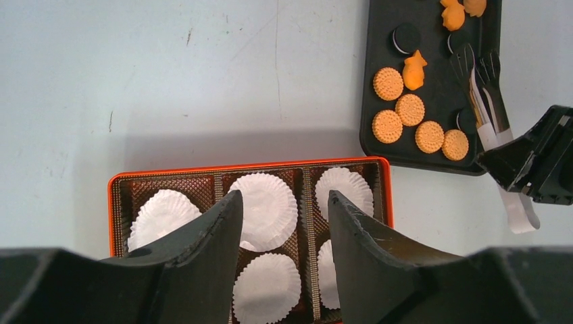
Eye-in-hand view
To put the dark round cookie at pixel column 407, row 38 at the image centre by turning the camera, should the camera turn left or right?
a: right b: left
a
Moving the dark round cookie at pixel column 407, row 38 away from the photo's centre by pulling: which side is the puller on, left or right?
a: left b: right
b
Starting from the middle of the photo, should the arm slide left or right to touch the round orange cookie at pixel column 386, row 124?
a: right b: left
a
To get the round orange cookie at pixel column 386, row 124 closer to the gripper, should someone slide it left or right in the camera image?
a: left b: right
a
